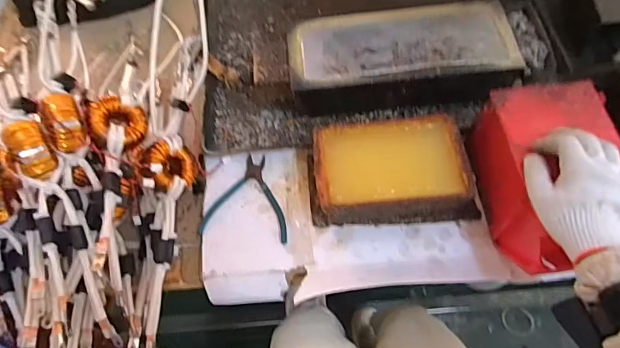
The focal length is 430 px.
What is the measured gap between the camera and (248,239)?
60.3 cm

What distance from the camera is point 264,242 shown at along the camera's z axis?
600 millimetres

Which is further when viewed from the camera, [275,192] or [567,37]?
[567,37]

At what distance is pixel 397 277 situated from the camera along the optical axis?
1.807 feet

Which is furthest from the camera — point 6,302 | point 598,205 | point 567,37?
point 567,37

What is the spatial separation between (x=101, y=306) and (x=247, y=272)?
18.3 cm

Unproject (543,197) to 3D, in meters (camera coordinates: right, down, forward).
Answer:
(0.248, 0.025, 0.455)

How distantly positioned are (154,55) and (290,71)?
0.204 m

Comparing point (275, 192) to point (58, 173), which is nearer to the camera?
point (58, 173)

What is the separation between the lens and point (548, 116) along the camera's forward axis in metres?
0.529

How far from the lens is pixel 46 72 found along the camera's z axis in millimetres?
561

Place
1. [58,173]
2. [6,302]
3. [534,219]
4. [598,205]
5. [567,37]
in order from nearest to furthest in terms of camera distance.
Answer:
[598,205] → [534,219] → [58,173] → [6,302] → [567,37]

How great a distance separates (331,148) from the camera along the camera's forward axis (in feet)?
1.958

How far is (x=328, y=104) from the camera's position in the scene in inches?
27.17

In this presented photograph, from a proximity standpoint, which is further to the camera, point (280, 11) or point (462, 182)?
point (280, 11)

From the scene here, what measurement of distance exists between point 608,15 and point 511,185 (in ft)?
1.240

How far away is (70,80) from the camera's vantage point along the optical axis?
56.3 cm

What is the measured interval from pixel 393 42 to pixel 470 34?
4.78 inches

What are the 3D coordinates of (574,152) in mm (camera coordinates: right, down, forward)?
(279, -22, 451)

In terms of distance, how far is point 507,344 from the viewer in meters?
1.264

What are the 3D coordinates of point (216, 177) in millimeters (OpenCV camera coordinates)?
(-144, 5, 659)

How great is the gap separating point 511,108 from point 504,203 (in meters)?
0.122

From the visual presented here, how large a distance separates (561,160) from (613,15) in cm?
37.5
